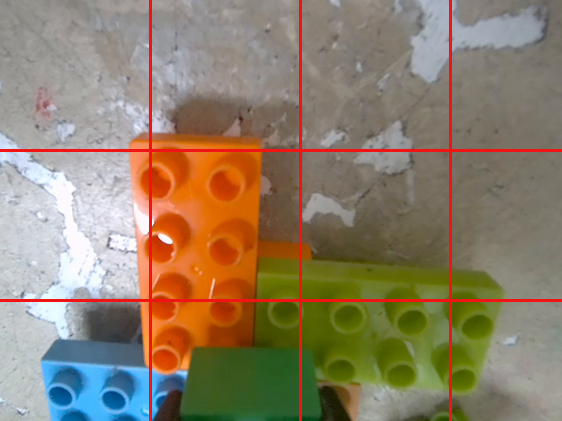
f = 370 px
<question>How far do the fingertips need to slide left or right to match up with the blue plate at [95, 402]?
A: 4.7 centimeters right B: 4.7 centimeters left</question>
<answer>B</answer>
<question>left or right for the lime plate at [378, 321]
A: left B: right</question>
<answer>B</answer>
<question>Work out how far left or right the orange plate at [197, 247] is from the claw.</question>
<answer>1.3 centimeters left</answer>
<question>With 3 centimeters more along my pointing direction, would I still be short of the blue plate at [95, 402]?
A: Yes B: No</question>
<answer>B</answer>
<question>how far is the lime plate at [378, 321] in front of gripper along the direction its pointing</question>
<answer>1.3 centimeters</answer>
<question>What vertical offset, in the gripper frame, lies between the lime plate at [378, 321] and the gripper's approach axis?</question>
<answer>1.6 centimeters up</answer>
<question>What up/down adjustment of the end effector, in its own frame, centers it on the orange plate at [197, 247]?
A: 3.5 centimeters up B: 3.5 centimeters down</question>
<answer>A</answer>
